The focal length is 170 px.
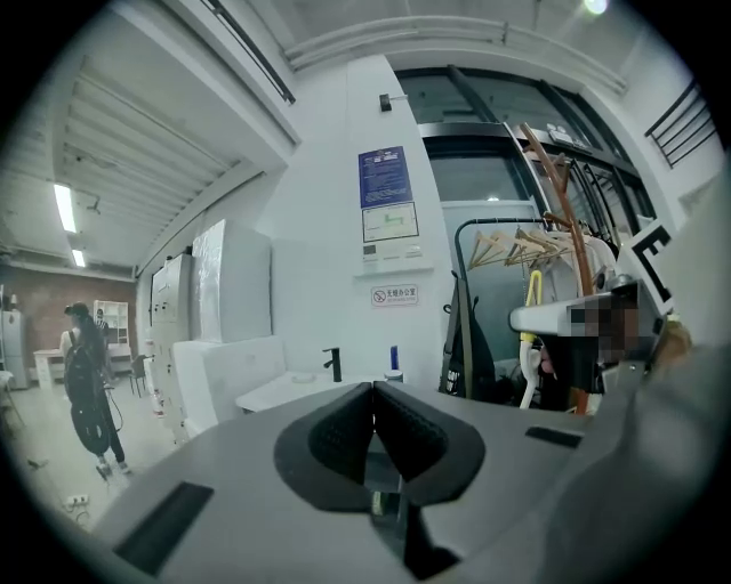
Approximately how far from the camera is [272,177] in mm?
1237

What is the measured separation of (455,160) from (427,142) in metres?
0.298

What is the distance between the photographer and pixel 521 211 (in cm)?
102.2

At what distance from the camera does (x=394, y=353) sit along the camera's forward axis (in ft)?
2.522

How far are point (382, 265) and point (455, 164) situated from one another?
4.182ft

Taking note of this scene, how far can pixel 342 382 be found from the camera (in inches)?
31.74

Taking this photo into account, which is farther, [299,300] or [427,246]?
[299,300]

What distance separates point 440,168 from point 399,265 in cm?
114.4

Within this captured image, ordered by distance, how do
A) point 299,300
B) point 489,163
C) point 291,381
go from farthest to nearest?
point 489,163
point 299,300
point 291,381

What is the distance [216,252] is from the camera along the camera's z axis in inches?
29.76

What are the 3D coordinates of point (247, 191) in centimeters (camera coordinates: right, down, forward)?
(-116.4, -98.7, 131.1)

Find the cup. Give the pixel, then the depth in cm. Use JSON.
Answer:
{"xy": [394, 374], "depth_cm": 65.5}

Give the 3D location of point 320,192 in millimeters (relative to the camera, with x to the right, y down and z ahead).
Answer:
(-335, -708, 1078)

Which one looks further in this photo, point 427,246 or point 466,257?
point 466,257

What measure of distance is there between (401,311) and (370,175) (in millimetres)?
854

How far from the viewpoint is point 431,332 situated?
830mm

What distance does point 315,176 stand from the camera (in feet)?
3.633

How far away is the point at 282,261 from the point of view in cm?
108.8
